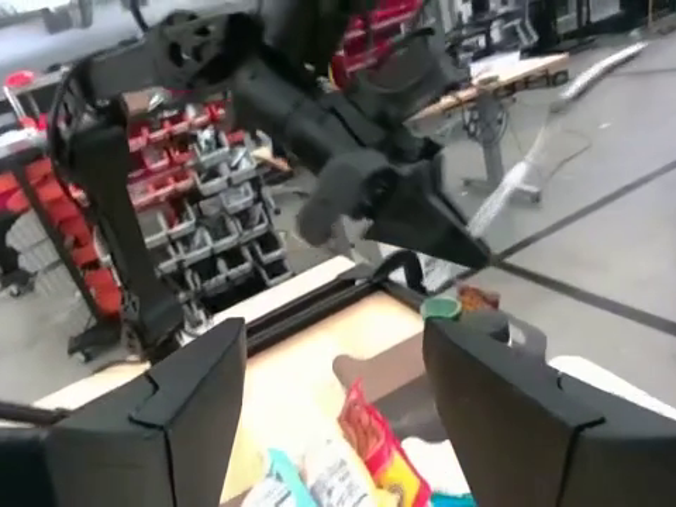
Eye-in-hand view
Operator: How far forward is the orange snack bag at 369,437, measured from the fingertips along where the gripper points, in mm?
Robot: ~200 mm.
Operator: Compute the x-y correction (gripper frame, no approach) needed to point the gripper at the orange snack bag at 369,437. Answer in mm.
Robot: Right by 54 mm, down by 213 mm.
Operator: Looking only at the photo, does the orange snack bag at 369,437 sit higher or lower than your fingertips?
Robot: Lower.
